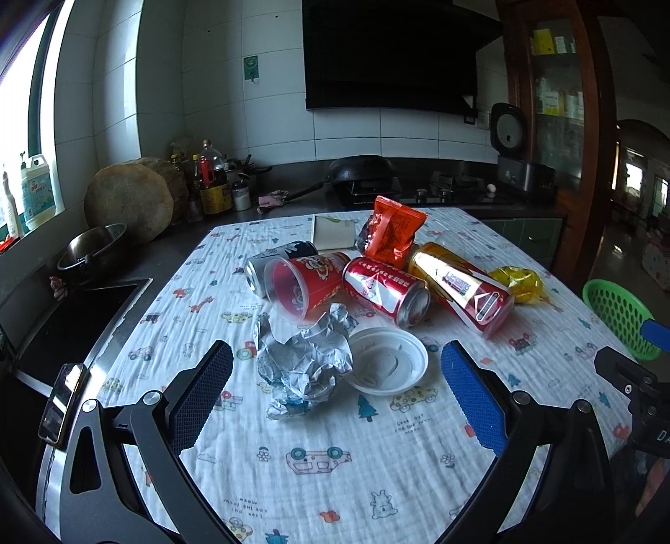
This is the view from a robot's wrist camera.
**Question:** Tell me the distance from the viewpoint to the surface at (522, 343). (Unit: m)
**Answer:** 0.262 m

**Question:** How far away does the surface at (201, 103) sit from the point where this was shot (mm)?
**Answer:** 939 mm

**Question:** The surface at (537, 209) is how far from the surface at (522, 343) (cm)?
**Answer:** 95.0 cm

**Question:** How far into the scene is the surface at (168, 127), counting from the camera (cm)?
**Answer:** 81.8 cm

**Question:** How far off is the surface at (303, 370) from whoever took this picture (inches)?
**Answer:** 9.2 in

